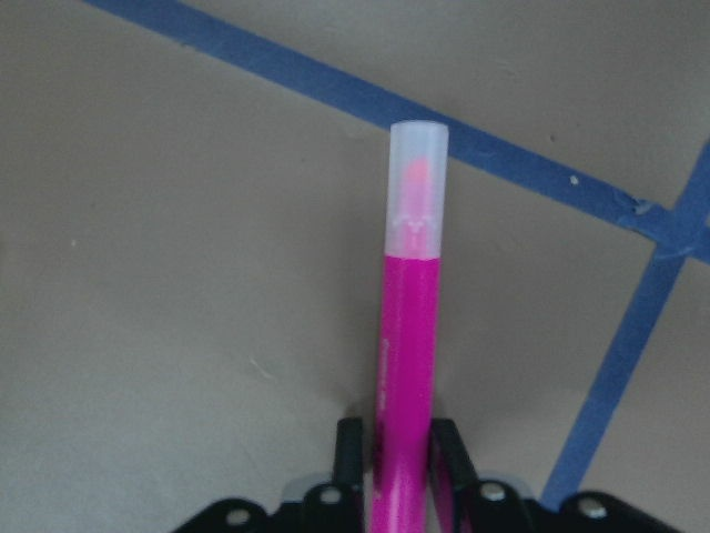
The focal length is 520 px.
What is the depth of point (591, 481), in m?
0.16
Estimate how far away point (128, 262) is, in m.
0.15
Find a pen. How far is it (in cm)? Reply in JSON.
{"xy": [417, 141], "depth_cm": 13.8}
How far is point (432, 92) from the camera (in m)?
0.14
